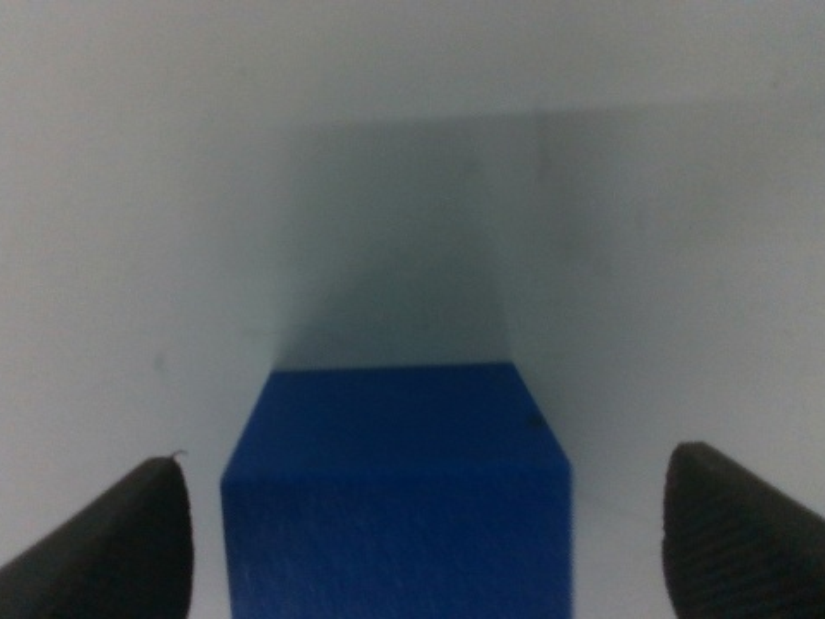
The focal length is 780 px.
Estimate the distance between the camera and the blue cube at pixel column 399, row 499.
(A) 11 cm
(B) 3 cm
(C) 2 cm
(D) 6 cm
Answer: A
